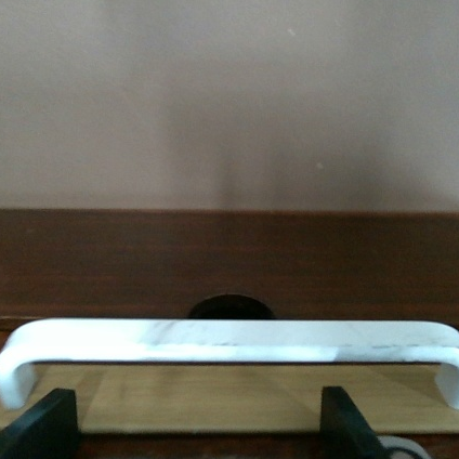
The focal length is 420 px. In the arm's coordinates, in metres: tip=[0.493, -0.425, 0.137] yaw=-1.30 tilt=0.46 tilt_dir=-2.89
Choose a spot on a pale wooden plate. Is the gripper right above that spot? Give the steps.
Pale wooden plate: pixel (231, 400)
Spot straight below the gripper: (208, 222)
Error right in the picture ≈ 0.014 m
Error up in the picture ≈ 0.012 m (measured in the arm's xy plane; from this camera angle, the point appears below the landing spot)
Picture right, in the arm's axes = (cos(yaw), sin(yaw)) = (cos(-1.30), sin(-1.30)) = (0.267, -0.964)
Picture up, in the arm's axes = (-sin(yaw), cos(yaw)) = (0.964, 0.267)
Move = error right × picture right + error up × picture up = 0.014 × (0.267, -0.964) + 0.012 × (0.964, 0.267) = (0.015, -0.010) m
Target = tip + move = (0.493, -0.425) + (0.015, -0.010) = (0.508, -0.435) m
Distance to move = √(0.015² + (-0.010)²) = 0.018 m
Lined up (within 0.02 m)? 0.018 < 0.02, so yes
